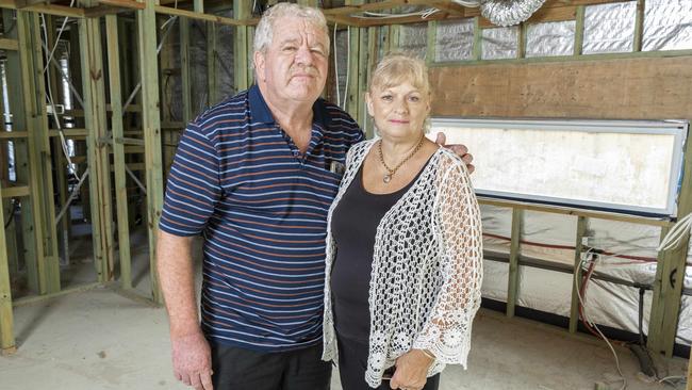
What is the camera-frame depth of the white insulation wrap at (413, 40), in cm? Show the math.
Opposite edges: (420, 23), (420, 57)
True span parallel to the image plane ≈ 25.4 cm
Apparent span = 57 − 23 = 34 px
Focal length ≈ 530 px
Distance = focal length × true span / apparent span = 530 × 25.4 / 34 = 395.9 cm
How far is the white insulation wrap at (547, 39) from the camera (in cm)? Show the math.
Opposite edges: (525, 39), (574, 39)
True span parallel to the image plane ≈ 30.9 cm
Apparent span = 574 − 525 = 49 px
Distance = focal length × true span / apparent span = 530 × 30.9 / 49 = 334.2 cm
